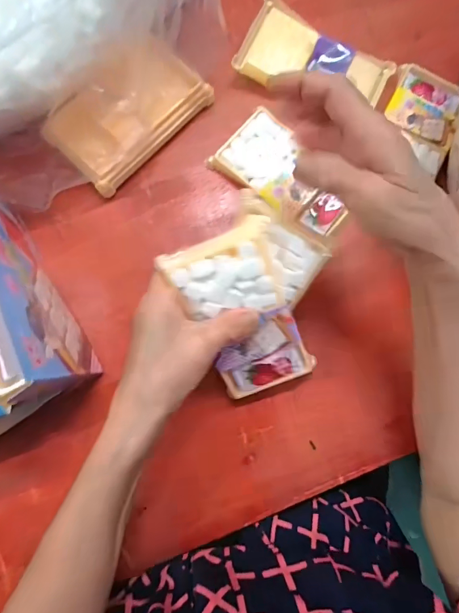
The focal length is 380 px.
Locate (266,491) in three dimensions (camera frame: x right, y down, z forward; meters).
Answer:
(0.032, 0.159, 0.322)

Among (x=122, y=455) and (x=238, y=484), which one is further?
(x=238, y=484)

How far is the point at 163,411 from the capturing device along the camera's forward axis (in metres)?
0.232

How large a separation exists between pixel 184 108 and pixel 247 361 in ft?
0.767

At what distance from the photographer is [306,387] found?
333 mm

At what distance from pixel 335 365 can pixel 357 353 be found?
2.3 cm

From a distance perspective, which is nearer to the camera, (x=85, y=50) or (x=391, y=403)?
(x=85, y=50)

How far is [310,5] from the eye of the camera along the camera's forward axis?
378mm

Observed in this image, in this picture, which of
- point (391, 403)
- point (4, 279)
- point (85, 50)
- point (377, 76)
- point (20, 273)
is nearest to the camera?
point (4, 279)

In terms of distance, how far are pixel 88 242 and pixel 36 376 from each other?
161 mm

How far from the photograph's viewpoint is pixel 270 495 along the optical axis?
12.67 inches

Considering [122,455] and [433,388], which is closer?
[122,455]

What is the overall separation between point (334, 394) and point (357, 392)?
20 mm

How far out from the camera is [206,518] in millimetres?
319

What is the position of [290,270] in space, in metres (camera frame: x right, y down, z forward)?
(0.045, -0.026, 0.273)

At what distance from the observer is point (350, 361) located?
0.331 m

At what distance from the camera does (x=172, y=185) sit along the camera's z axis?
0.353m

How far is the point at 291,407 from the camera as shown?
0.332m

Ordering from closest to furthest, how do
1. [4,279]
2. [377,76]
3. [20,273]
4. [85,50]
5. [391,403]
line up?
[4,279] → [20,273] → [85,50] → [391,403] → [377,76]

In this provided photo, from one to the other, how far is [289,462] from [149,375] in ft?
0.554

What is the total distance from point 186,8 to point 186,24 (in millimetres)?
11

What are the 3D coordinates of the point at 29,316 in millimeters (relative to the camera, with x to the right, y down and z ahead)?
(-121, 6, 233)

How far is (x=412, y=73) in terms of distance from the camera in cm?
36.0
